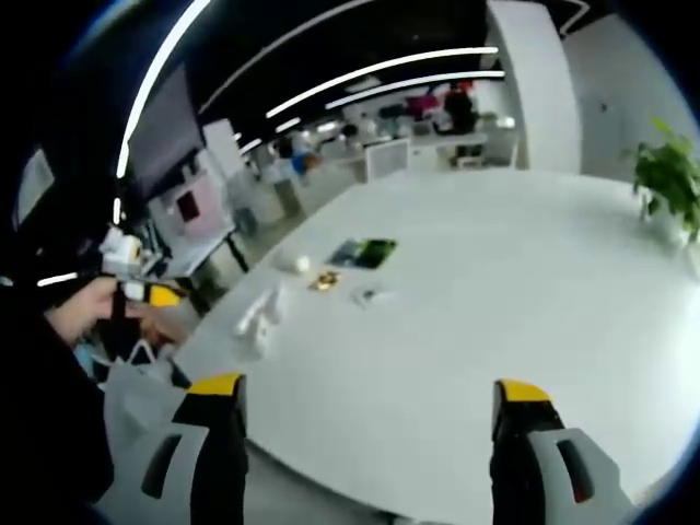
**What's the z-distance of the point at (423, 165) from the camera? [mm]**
2174 millimeters

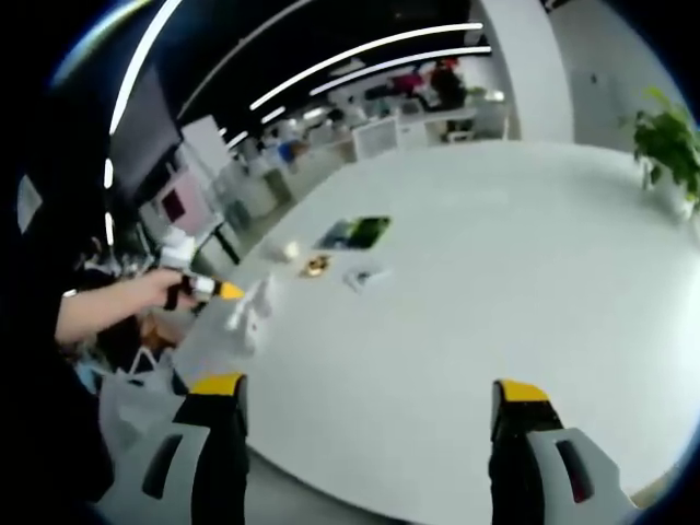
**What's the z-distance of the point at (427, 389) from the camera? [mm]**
218 millimeters

